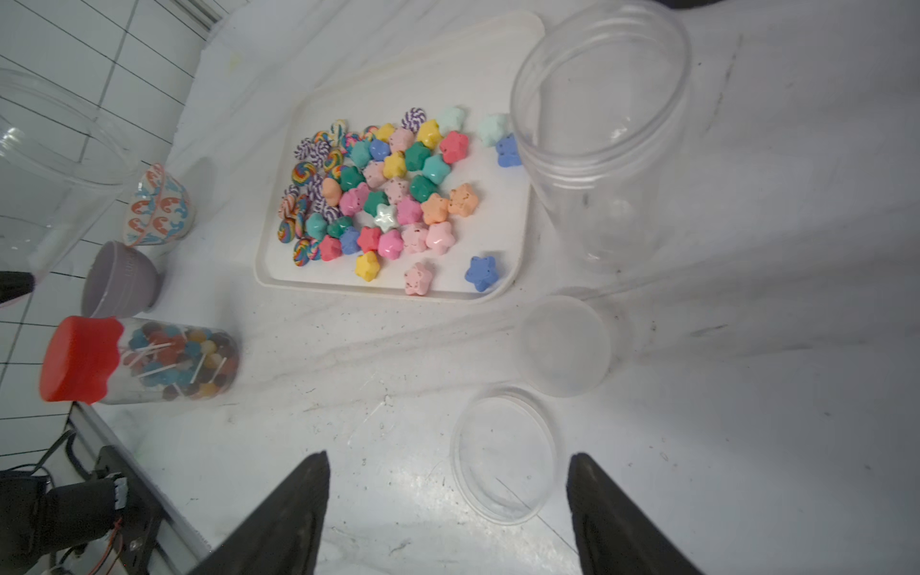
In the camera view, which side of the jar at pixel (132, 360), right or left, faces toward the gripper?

Right

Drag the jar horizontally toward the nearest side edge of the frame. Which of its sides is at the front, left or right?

Left

